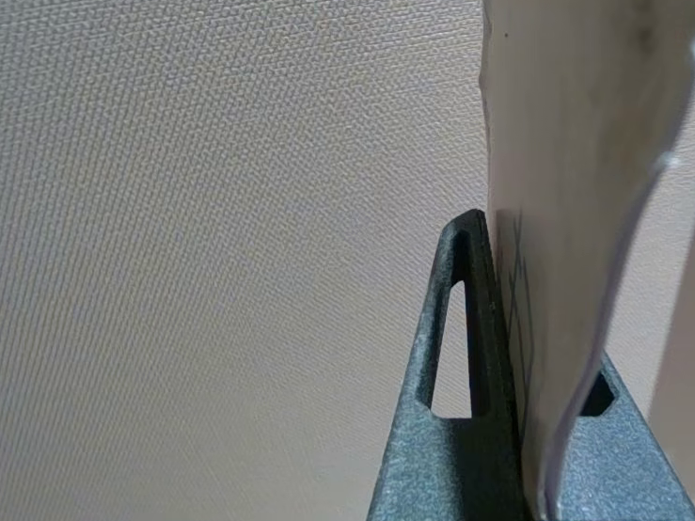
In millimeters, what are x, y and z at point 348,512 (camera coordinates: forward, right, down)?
(276, 1, 112)

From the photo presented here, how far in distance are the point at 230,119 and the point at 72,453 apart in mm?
130

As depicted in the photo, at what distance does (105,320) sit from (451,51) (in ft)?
0.407

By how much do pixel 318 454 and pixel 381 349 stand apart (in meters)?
0.057

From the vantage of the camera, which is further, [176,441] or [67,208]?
[176,441]

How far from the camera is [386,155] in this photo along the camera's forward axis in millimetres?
175

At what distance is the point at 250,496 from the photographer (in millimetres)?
252

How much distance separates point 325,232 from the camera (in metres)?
0.187

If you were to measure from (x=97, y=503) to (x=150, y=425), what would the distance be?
0.141 feet

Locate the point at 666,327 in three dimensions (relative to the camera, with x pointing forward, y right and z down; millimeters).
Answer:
(250, 137, 29)

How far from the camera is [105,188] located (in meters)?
0.165

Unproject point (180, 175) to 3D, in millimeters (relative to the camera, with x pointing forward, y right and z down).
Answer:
(167, -43, -22)

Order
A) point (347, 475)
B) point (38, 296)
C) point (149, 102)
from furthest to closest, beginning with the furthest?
point (347, 475), point (38, 296), point (149, 102)

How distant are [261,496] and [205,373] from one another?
74mm

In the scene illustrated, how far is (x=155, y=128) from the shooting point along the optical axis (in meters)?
0.158

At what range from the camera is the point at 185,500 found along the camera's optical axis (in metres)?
0.245

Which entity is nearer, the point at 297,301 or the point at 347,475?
the point at 297,301

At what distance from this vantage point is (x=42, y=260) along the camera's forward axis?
0.174 meters

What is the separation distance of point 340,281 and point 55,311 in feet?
0.263

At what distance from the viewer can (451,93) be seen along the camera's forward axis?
0.550ft

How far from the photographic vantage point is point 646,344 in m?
0.253

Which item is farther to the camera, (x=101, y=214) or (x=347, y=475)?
(x=347, y=475)

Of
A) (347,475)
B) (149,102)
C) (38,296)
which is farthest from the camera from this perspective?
(347,475)
